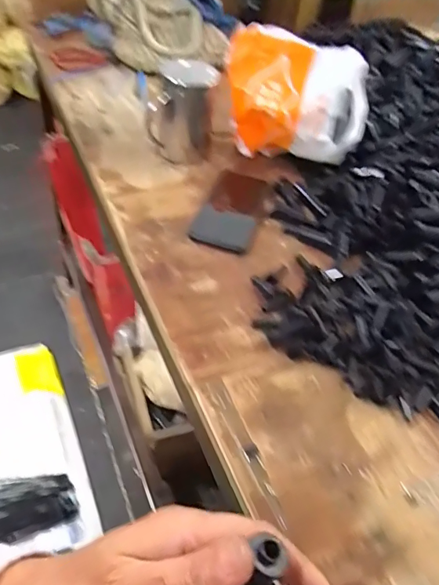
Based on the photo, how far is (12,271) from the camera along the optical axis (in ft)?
4.634

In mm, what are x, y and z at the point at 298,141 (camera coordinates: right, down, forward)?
(108, -207, 627)

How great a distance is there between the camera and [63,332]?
1.342 m

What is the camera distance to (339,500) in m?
0.366

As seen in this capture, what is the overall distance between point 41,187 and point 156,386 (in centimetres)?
100.2

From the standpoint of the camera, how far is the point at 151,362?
95.2cm

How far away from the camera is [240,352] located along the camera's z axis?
0.451m

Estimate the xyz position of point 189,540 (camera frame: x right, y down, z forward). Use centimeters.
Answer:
(-1.4, 11.5, 21.2)

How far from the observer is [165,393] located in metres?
0.965

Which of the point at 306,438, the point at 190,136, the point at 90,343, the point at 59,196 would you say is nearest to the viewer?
the point at 306,438

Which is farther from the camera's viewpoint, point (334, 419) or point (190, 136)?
point (190, 136)

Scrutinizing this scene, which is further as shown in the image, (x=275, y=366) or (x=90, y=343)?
(x=90, y=343)

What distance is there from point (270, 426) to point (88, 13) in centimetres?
92.5

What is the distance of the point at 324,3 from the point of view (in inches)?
45.45

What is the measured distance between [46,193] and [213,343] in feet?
4.423

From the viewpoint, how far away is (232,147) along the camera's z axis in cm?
68.9

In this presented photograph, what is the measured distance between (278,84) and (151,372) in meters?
0.603

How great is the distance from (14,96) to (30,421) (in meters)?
1.509

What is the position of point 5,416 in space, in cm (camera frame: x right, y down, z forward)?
(-52.7, 30.4, 112.4)

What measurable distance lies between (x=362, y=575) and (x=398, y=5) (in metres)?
1.301

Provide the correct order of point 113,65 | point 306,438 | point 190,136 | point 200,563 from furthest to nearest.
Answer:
point 113,65, point 190,136, point 306,438, point 200,563

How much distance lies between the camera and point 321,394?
16.95 inches

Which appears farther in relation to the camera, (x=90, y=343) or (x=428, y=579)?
(x=90, y=343)
